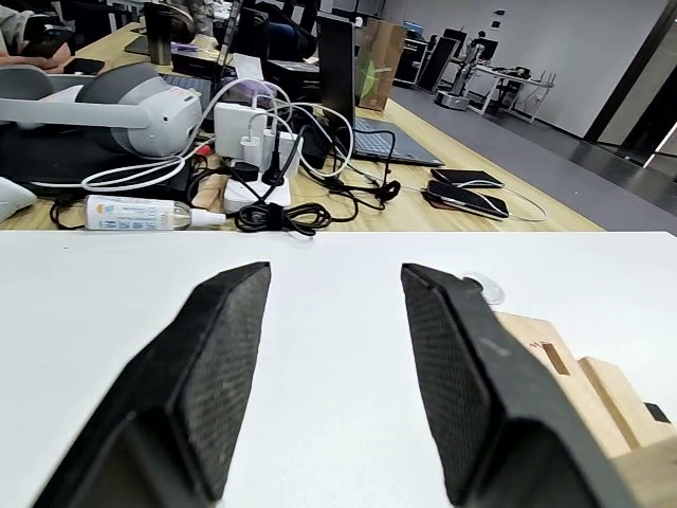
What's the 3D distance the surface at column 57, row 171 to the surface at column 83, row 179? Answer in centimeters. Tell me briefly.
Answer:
Looks like 4.0 centimetres.
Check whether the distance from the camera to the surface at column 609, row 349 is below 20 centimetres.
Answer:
Nope.
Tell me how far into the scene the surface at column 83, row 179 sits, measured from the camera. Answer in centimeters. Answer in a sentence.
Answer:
I'd estimate 38.5 centimetres.
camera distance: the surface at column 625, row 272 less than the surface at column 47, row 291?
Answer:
Nope.
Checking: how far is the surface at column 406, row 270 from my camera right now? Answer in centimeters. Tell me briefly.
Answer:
Around 9.3 centimetres.
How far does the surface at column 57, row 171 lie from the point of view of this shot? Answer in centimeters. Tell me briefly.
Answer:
Estimated at 39.2 centimetres.
